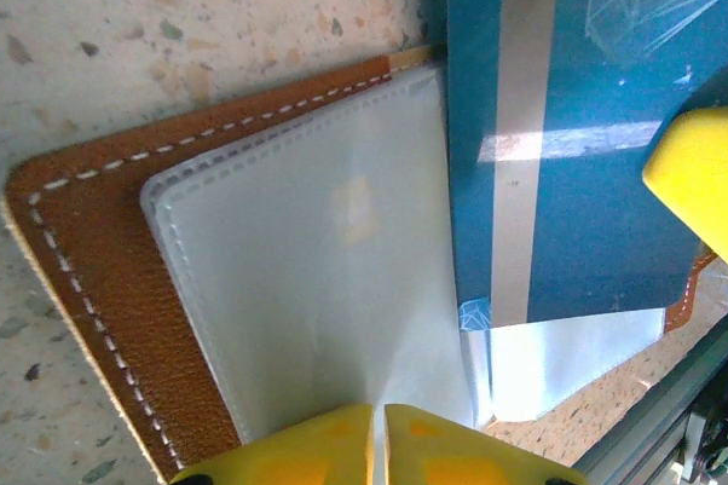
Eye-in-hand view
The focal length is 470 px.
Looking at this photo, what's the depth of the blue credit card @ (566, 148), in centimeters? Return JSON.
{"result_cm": 8.8}
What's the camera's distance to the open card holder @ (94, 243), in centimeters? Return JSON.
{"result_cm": 6.1}
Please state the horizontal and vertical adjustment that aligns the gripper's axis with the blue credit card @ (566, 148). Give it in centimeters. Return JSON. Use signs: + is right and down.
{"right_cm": 3.5, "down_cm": -5.1}
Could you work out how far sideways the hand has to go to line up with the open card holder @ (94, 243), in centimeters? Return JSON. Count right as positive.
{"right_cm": -3.7}
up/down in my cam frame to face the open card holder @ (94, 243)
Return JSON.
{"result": "up"}
